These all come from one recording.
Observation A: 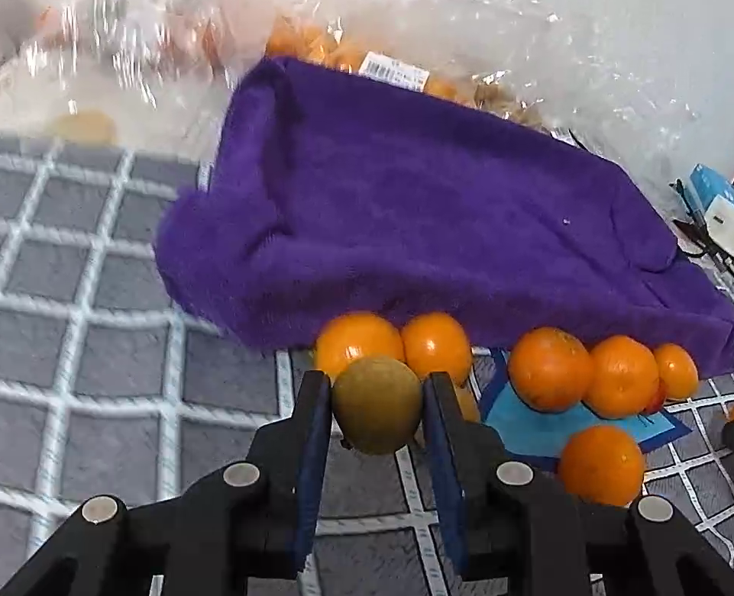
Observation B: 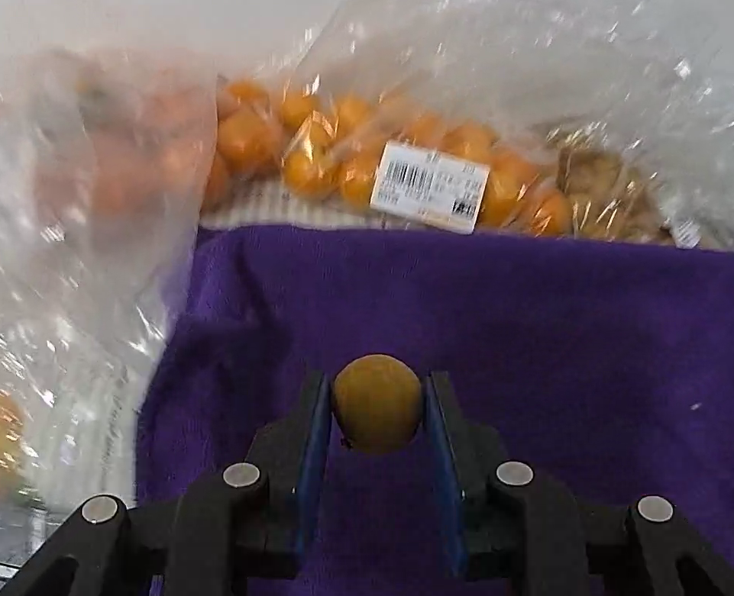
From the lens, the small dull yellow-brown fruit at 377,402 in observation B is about 4.4 inches away.
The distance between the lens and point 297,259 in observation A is 6.5 inches.
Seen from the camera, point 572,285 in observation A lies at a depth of 10.9 inches.
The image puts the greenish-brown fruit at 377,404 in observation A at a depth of 4.4 inches.
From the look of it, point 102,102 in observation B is 7.2 inches from the camera.
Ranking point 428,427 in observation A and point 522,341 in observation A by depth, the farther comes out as point 522,341 in observation A.
